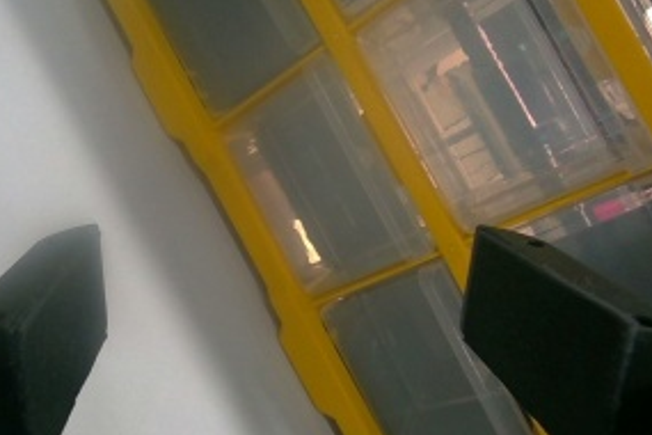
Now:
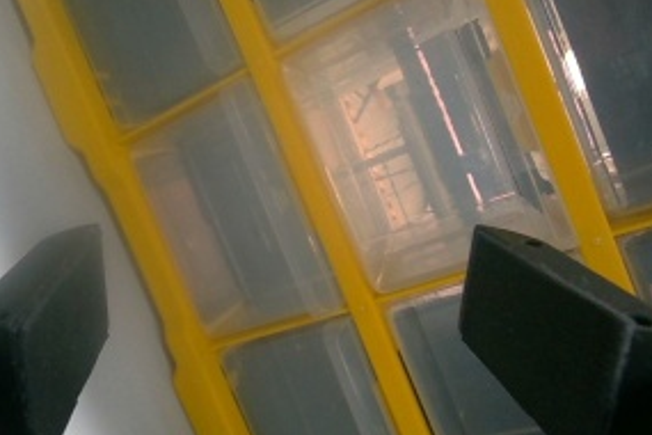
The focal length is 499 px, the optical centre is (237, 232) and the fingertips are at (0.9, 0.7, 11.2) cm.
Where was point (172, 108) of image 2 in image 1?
[259, 91]
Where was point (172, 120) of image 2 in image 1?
[261, 101]
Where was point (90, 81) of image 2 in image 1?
[183, 78]
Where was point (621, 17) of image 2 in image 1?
out of view
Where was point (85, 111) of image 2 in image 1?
[182, 104]
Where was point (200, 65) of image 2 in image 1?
[281, 46]
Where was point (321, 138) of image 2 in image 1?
[400, 102]
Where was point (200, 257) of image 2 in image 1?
[295, 223]
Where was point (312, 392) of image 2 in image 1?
[412, 336]
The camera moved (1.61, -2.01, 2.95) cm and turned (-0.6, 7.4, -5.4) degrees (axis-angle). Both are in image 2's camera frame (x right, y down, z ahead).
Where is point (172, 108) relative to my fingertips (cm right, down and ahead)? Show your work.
In image 1: (259, 91)
Lens distortion: small
Without the rotation = (259, 91) rotated by (0.6, -7.4, 5.4) degrees = (208, 85)
Shift in x = 208 - 172 = 36 px
Pixels from centre = 208 - 237 = -29 px
Depth = (focal length * move right - pixels from centre * move ahead) / shift = (499 * 1.61 - (-29) * 2.95) / 36 = (803.39 - (-85.55)) / 36 = 888.94 / 36 = 24.7 cm
Right of the camera = (x - centre x) * depth / focal length = (172 - 237) * 24.7 / 499 = -3.2 cm
Down from the camera = (y - centre y) * depth / focal length = (108 - 232) * 24.7 / 499 = -6.1 cm
Offset = (right, down, depth) - fingertips = (-3.2, -6.1, 24.7) - (0.9, 0.7, 11.2) = (-4.1, -6.8, 13.5) cm
Would closing now pinch that exact spot? no
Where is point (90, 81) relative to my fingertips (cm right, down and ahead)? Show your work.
In image 1: (183, 78)
Lens distortion: small
Without the rotation = (183, 78) rotated by (0.6, -7.4, 5.4) degrees = (132, 61)
Shift in x = 132 - 90 = 42 px
Pixels from centre = 132 - 237 = -105 px
Depth = (focal length * move right - pixels from centre * move ahead) / shift = (499 * 1.61 - (-105) * 2.95) / 42 = (803.39 - (-309.75)) / 42 = 1113.14 / 42 = 26.5 cm
Right of the camera = (x - centre x) * depth / focal length = (90 - 237) * 26.5 / 499 = -7.8 cm
Down from the camera = (y - centre y) * depth / focal length = (81 - 232) * 26.5 / 499 = -8.0 cm
Offset = (right, down, depth) - fingertips = (-7.8, -8.0, 26.5) - (0.9, 0.7, 11.2) = (-8.7, -8.7, 15.3) cm
Would closing now pinch that exact spot? no
